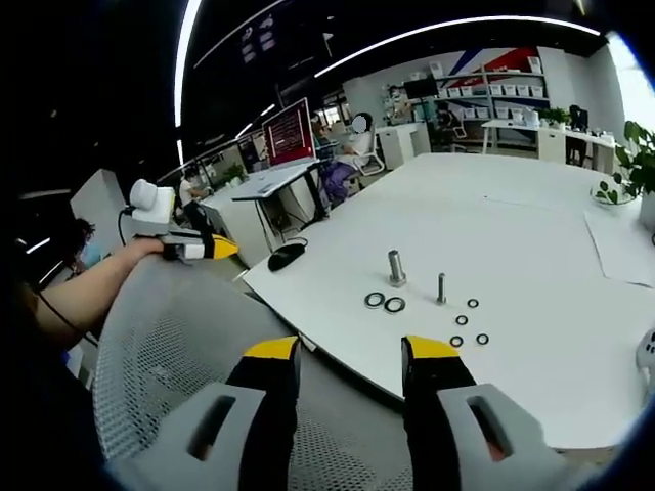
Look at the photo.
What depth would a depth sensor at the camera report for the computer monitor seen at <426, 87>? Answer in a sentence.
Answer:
From where the picture was taken, the computer monitor seen at <426, 87> is about 123.1 inches away.
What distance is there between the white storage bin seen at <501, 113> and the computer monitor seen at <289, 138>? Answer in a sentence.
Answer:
Going straight from the white storage bin seen at <501, 113> to the computer monitor seen at <289, 138> covers 219.3 inches.
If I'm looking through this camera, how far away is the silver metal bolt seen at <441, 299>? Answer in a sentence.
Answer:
The silver metal bolt seen at <441, 299> has a depth from the camera of 12.2 inches.
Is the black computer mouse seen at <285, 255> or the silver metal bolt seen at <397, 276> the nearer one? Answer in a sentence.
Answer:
Of the black computer mouse seen at <285, 255> and the silver metal bolt seen at <397, 276>, the one in front from the camera's view is the silver metal bolt.
